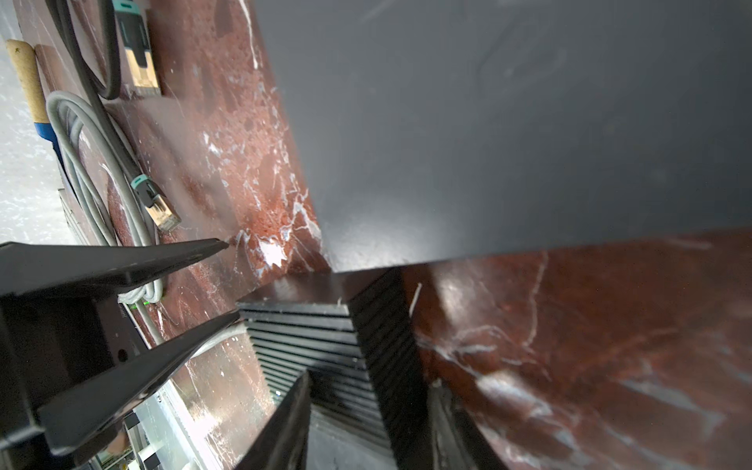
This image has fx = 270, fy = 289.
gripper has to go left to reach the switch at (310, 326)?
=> yes
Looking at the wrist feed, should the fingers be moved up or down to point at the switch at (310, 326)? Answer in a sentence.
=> In this camera frame, the fingers aim at the switch at (310, 326) once they move up.
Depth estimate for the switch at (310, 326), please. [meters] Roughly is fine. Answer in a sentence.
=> The camera is separated from the switch at (310, 326) by 0.09 meters.
